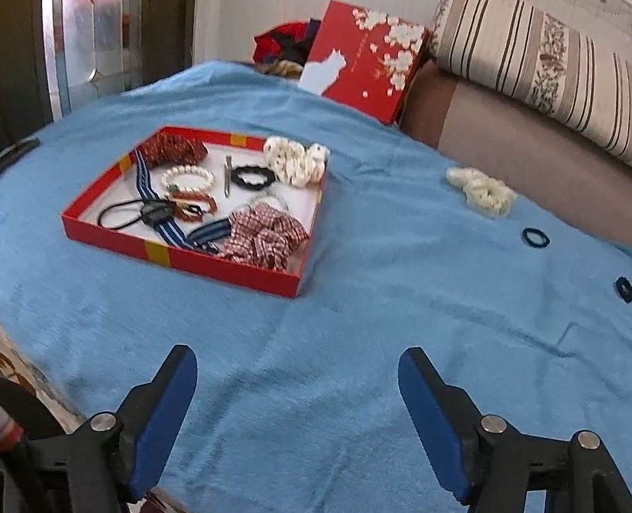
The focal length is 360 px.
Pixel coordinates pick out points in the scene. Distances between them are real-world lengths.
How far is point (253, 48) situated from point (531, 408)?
49.92 inches

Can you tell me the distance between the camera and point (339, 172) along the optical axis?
52.3cm

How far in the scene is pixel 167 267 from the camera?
31.7 centimetres

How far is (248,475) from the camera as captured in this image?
0.205m

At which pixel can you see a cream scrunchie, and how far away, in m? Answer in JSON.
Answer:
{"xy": [479, 191], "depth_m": 0.525}

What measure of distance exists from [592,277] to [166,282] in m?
0.619

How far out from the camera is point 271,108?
0.674 metres

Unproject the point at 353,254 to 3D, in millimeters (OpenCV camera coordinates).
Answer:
(42, -2, 389)

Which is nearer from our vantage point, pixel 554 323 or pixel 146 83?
pixel 554 323

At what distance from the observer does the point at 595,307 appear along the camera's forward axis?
402mm

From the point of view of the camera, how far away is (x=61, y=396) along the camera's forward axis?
244mm

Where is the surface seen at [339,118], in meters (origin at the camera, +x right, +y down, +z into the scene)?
(0.050, -0.279, 0.678)

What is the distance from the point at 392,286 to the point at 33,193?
0.476 m

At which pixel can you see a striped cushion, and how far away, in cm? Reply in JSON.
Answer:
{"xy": [563, 79], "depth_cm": 52.0}

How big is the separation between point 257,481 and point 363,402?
100mm

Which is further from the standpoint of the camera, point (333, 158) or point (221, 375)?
point (333, 158)

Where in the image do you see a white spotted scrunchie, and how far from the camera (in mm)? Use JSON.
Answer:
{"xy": [294, 159], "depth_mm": 456}

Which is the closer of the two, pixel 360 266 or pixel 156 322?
pixel 156 322

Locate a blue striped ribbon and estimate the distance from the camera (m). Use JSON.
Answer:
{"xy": [142, 180], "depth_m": 0.386}

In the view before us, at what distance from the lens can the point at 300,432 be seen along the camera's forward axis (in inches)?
9.10

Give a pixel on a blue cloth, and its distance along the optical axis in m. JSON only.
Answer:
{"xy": [361, 321], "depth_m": 0.320}

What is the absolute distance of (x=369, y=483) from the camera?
8.25 inches

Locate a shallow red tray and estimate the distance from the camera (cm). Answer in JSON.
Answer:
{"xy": [182, 257], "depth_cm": 30.8}
